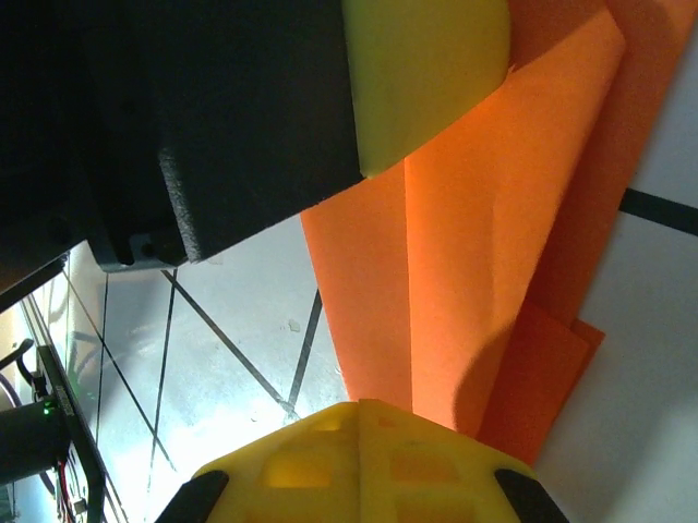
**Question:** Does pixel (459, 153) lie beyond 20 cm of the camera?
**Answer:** No

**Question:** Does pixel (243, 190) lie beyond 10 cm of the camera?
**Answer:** No

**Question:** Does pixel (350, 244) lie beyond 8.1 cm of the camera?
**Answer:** Yes

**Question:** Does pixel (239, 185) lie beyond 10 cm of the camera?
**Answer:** No

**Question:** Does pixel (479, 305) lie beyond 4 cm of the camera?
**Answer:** Yes

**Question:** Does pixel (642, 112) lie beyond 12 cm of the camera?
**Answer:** No

